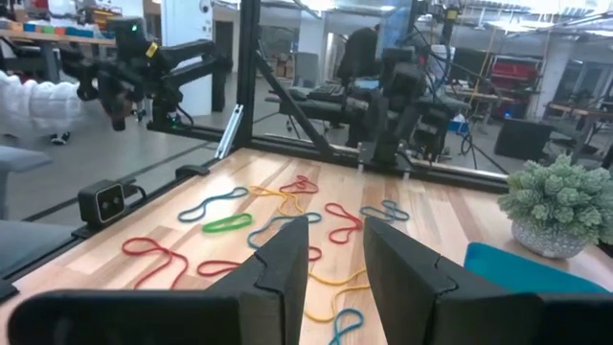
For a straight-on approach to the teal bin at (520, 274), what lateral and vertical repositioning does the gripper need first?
Right: 0.235 metres and down: 0.176 metres
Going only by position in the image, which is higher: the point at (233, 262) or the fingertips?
The fingertips
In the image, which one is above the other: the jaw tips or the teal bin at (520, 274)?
The jaw tips
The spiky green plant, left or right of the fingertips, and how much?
Right: 0.326 metres
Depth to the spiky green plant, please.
0.412 metres
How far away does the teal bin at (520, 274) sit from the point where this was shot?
0.355 metres
